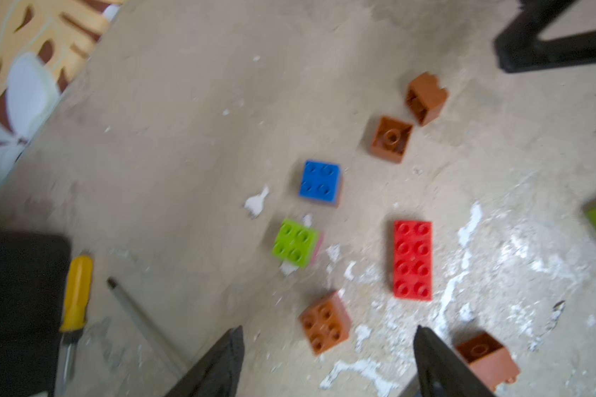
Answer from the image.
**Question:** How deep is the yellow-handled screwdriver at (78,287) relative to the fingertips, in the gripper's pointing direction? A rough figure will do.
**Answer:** 13 centimetres

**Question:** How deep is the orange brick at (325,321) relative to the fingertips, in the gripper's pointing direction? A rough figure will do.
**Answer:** 7 centimetres

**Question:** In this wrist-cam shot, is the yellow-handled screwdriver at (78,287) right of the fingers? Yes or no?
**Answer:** no

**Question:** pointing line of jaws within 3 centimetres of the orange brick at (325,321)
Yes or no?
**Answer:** no

